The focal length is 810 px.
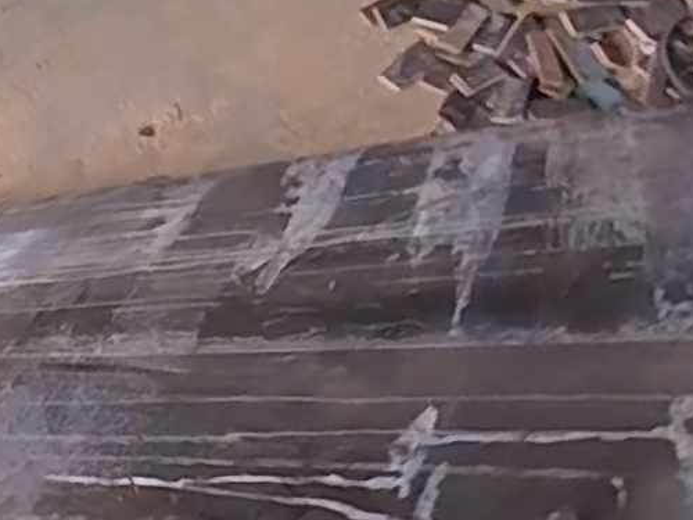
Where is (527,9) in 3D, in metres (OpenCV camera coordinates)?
(0.403, -0.602, 2.192)

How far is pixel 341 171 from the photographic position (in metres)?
1.060

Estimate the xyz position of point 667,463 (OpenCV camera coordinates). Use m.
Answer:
(0.187, 0.127, 0.562)

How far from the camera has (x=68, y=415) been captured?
0.742 meters

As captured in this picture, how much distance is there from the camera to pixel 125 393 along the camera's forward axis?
0.757 m

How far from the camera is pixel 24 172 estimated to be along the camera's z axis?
168.0cm

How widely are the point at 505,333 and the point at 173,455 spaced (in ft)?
0.942

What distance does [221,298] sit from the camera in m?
0.859

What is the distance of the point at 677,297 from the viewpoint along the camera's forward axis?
2.317 ft

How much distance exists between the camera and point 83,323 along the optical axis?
882mm

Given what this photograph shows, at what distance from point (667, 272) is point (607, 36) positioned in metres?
1.592

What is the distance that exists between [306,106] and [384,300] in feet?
4.467

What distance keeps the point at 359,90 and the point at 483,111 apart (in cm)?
29.0

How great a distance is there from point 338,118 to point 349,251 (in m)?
1.218

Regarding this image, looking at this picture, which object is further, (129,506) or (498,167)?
(498,167)

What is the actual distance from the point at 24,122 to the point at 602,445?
1.547m

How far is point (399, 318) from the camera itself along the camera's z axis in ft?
2.481

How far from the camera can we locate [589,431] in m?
0.598

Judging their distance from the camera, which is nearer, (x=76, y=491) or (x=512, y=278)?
(x=76, y=491)

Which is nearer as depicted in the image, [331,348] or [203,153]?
[331,348]

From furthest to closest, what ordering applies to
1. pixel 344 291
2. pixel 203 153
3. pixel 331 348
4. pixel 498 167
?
pixel 203 153
pixel 498 167
pixel 344 291
pixel 331 348

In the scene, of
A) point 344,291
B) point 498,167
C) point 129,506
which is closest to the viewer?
point 129,506

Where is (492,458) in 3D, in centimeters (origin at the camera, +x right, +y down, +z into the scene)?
(9.3, 13.6, 59.3)
